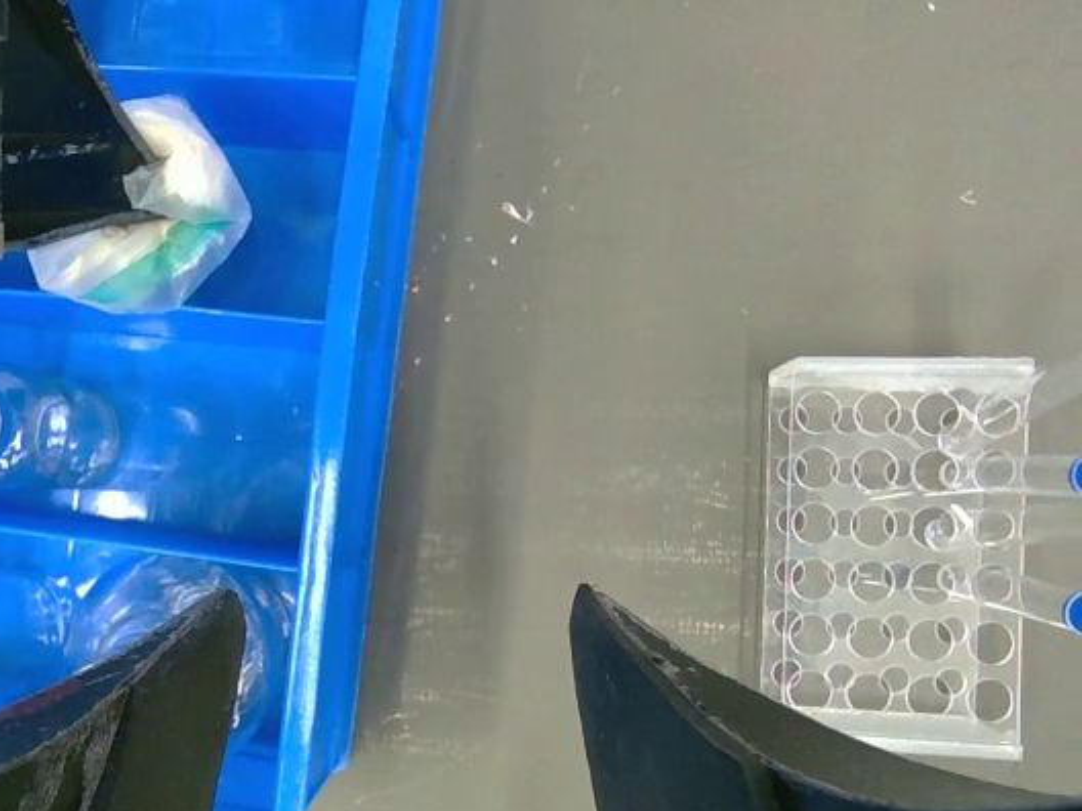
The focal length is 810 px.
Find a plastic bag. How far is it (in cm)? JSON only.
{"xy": [142, 267], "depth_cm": 26.0}
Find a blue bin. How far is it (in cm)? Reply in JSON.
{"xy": [310, 91], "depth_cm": 28.2}
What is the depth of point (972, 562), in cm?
29.3
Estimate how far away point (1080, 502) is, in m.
0.289
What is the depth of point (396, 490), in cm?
32.3
